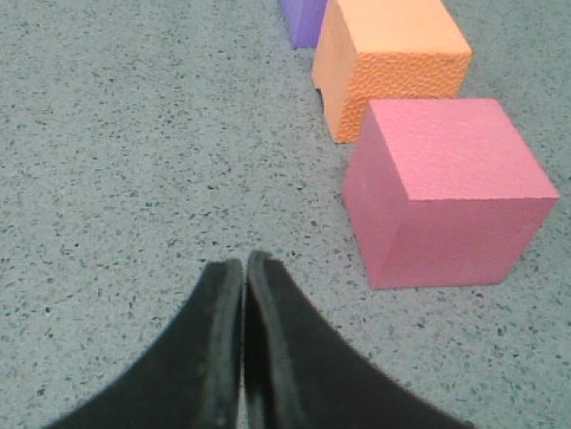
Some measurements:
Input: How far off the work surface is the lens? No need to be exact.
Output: 21 cm
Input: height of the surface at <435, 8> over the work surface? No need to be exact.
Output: 6 cm
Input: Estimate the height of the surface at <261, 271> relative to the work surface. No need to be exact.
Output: 12 cm
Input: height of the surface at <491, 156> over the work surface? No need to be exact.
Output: 6 cm
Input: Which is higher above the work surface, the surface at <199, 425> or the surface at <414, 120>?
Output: the surface at <199, 425>
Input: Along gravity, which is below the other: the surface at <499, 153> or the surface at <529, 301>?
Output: the surface at <529, 301>
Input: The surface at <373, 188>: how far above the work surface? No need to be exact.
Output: 3 cm
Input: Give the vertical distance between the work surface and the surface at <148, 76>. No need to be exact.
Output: 0 cm
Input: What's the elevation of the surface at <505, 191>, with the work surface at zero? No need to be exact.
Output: 6 cm
